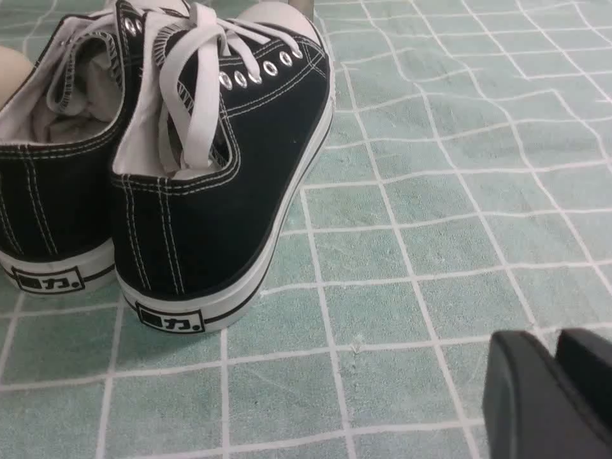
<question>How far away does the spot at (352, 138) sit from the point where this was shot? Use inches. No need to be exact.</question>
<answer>15 in</answer>
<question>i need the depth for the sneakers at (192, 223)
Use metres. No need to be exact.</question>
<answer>0.22 m</answer>
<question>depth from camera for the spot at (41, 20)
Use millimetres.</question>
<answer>482 mm</answer>
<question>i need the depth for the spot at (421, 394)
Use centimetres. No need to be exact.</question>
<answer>24 cm</answer>
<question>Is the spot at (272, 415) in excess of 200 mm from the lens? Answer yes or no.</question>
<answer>Yes</answer>
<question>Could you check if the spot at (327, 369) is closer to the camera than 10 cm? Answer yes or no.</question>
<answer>No</answer>
